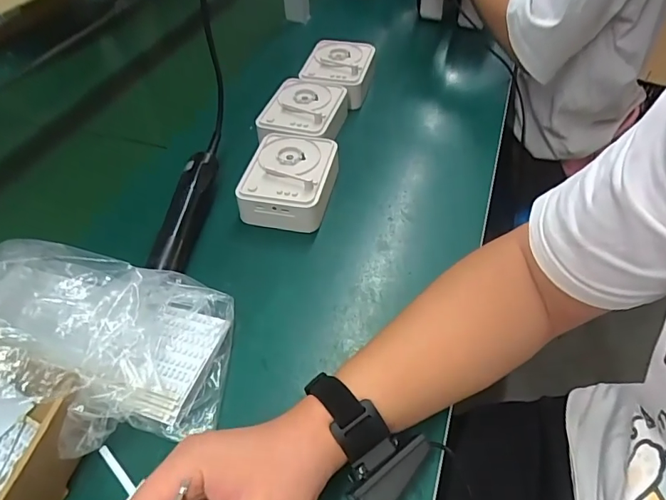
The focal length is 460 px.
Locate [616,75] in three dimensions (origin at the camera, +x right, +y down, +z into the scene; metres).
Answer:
(0.417, -0.255, 0.681)

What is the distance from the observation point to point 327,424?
0.321 m

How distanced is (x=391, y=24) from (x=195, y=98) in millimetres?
481

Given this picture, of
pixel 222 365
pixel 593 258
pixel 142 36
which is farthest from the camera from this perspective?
pixel 142 36

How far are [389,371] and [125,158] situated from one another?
53.4 cm

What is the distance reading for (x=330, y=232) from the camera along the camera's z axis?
53.7 cm

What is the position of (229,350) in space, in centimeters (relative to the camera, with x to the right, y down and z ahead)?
(-9.6, 9.4, 43.1)

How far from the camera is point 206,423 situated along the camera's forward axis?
1.264 ft

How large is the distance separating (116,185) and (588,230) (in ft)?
2.007

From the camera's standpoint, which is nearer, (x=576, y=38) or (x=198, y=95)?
(x=576, y=38)

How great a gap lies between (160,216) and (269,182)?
23.8 centimetres

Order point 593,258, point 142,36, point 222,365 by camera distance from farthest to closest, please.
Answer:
point 142,36
point 222,365
point 593,258

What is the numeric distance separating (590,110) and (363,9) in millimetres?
512

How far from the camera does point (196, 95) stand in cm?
109.1

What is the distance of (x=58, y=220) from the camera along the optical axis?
659mm

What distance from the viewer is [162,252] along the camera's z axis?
480 mm

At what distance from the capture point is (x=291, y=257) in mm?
520

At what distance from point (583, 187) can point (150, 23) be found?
110.6cm

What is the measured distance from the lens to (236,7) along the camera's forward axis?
0.992 m

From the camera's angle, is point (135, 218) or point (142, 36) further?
point (142, 36)

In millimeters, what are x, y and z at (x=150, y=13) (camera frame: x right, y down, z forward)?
(-427, -554, 1085)

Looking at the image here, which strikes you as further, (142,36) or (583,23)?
(142,36)

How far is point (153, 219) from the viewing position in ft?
2.246
